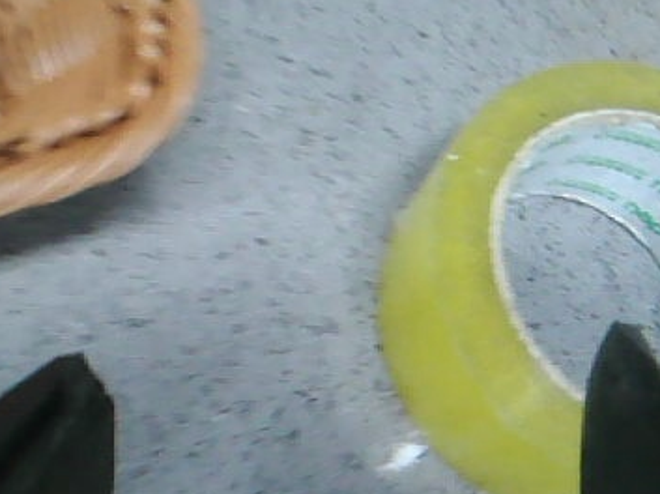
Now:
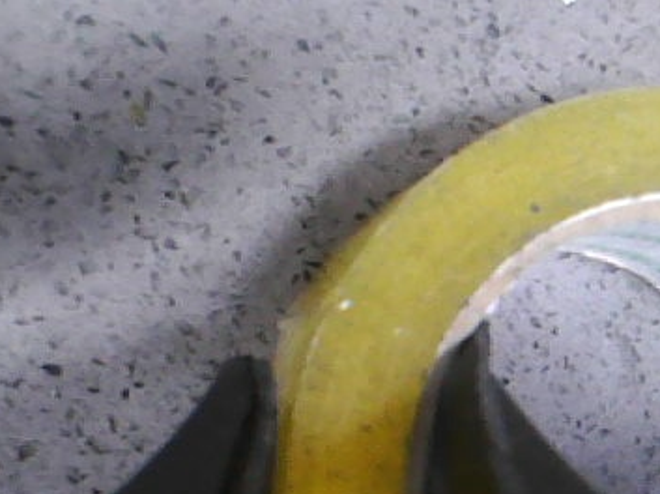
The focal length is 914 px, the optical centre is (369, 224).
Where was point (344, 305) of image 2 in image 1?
[451, 158]
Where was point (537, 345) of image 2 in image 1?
[549, 260]
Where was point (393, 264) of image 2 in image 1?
[475, 141]
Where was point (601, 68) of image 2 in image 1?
hidden
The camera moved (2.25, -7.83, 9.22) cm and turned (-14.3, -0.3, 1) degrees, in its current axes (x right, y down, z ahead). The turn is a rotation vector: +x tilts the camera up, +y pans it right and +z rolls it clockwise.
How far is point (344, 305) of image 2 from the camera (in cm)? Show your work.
Same point in image 1: (451, 158)
Lens distortion: small
Corrected for the turn = (451, 158) rotated by (14.3, 0.3, -1) degrees = (457, -82)
Disparity in y = -82 − 305 = -387 px
Pixels from centre = -82 − 224 = -306 px
Depth = (focal length × move down − pixels from centre × move ahead) ÷ disparity = (914 × (-7.83) − (-306) × 9.22) ÷ (-387) = (-7156.62 − (-2821.32)) ÷ (-387) = -4335.3 ÷ (-387) = 11.2 cm
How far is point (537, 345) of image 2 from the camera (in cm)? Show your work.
Same point in image 1: (549, 260)
Lens distortion: small
Corrected for the turn = (549, 260) rotated by (14.3, 0.3, -1) degrees = (557, 26)
Disparity in y = 26 − 345 = -319 px
Pixels from centre = 26 − 224 = -198 px
Depth = (focal length × move down − pixels from centre × move ahead) ÷ disparity = (914 × (-7.83) − (-198) × 9.22) ÷ (-319) = (-7156.62 − (-1825.56)) ÷ (-319) = -5331.06 ÷ (-319) = 16.7 cm
